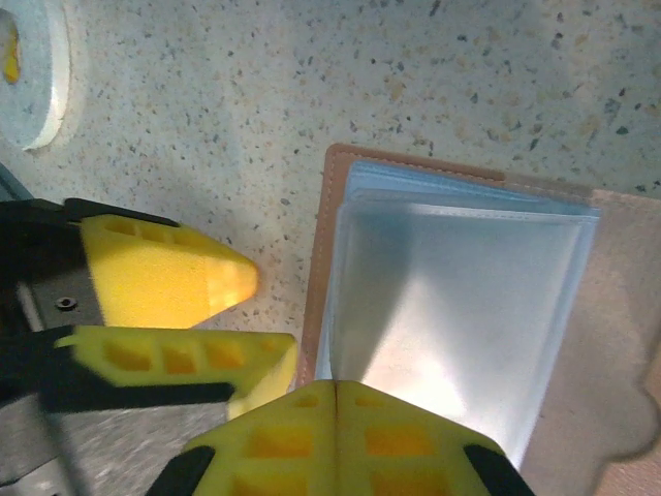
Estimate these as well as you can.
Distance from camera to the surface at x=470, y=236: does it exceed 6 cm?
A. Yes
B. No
A
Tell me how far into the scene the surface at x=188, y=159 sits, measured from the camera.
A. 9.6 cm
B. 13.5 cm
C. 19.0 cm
C
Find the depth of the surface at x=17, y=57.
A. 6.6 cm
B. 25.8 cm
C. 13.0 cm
B
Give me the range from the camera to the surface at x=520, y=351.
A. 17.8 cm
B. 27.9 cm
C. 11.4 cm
C
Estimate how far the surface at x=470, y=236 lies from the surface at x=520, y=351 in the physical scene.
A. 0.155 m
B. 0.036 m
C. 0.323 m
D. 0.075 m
B
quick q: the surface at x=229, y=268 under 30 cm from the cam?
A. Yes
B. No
A
